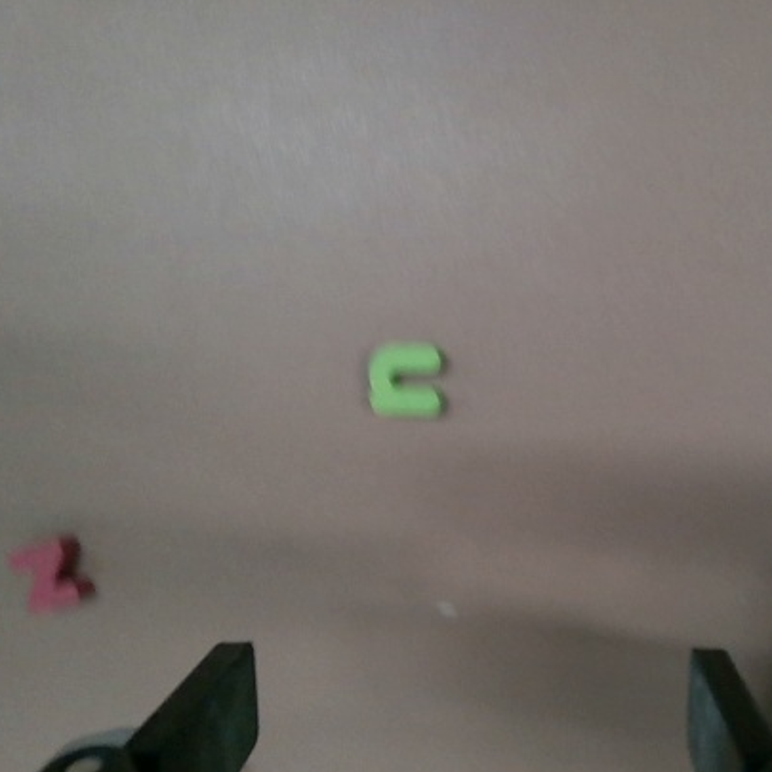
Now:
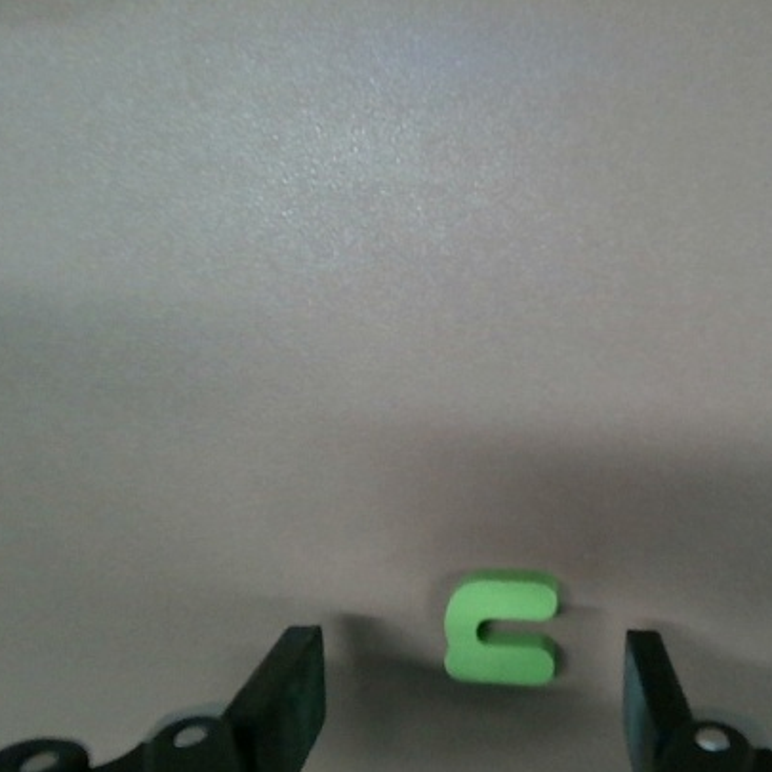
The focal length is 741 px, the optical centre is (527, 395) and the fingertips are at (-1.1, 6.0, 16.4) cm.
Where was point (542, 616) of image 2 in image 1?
[430, 368]
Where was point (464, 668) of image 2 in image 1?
[380, 401]
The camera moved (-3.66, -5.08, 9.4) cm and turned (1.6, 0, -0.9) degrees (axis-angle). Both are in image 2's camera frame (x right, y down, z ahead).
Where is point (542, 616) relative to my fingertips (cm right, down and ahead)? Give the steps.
Same point in image 1: (430, 368)
Lens distortion: small
Without the rotation = (430, 368) rotated by (-1.6, 0, 0.9) degrees = (430, 387)
Parallax in y = 387 - 616 = -229 px
Pixels from centre = 387 - 395 = -8 px
Depth = (focal length * move down - pixels from centre * move ahead) / parallax = (741 * (-5.08) - (-8) * 9.4) / (-229) = (-3764.28 - (-75.2)) / (-229) = -3689.08 / (-229) = 16.1 cm
Right of the camera = (x - centre x) * depth / focal length = (542 - 527) * 16.1 / 741 = 0.3 cm
Down from the camera = (y - centre y) * depth / focal length = (616 - 395) * 16.1 / 741 = 4.8 cm
Offset = (right, down, depth) - fingertips = (0.3, 4.8, 16.1) - (-1.1, 6.0, 16.4) = (1.4, -1.2, -0.3) cm
Would closing now pinch that exact spot? maybe
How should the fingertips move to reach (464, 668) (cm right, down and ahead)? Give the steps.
Same point in image 1: (380, 401)
Lens distortion: small
Without the rotation = (380, 401) rotated by (-1.6, 0, 0.9) degrees = (380, 419)
Parallax in y = 419 - 668 = -249 px
Pixels from centre = 419 - 395 = 24 px
Depth = (focal length * move down - pixels from centre * move ahead) / parallax = (741 * (-5.08) - 24 * 9.4) / (-249) = (-3764.28 - 225.6) / (-249) = -3989.88 / (-249) = 16.0 cm
Right of the camera = (x - centre x) * depth / focal length = (464 - 527) * 16.0 / 741 = -1.4 cm
Down from the camera = (y - centre y) * depth / focal length = (668 - 395) * 16.0 / 741 = 5.9 cm
Offset = (right, down, depth) - fingertips = (-1.4, 5.9, 16.0) - (-1.1, 6.0, 16.4) = (-0.3, -0.1, -0.4) cm
Would closing now pinch that exact spot? yes
